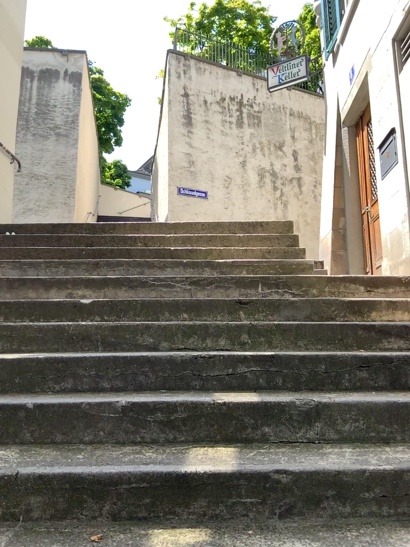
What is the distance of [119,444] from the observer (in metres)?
1.70

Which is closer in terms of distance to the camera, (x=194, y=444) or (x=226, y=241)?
(x=194, y=444)

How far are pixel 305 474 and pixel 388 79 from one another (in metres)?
4.19

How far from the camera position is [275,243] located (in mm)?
3799

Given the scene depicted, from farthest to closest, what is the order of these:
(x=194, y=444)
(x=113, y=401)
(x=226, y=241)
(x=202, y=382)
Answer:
(x=226, y=241) → (x=202, y=382) → (x=113, y=401) → (x=194, y=444)

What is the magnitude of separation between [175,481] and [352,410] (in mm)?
798

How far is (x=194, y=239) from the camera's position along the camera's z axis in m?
3.90

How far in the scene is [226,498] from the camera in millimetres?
1458

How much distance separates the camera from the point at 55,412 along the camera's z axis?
181 cm

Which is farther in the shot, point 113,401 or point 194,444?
point 113,401

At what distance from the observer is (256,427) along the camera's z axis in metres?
1.77

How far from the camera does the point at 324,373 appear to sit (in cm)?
212

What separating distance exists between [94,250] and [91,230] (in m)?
0.56

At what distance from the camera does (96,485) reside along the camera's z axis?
4.80 feet

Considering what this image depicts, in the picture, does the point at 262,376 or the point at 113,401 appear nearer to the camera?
the point at 113,401

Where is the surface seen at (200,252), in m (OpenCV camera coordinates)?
(-0.04, -0.16, 3.58)

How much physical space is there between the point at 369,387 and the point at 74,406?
1277mm

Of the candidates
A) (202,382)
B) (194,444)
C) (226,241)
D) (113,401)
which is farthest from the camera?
(226,241)

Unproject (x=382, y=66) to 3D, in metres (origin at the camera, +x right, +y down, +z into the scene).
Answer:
(1.80, -2.09, 4.64)

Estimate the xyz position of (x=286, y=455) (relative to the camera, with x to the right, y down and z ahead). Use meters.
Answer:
(0.28, 0.64, 1.58)

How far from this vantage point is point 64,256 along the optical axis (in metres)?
3.54

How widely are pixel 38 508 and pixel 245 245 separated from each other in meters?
2.63

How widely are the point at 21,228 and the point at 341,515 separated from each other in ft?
12.2
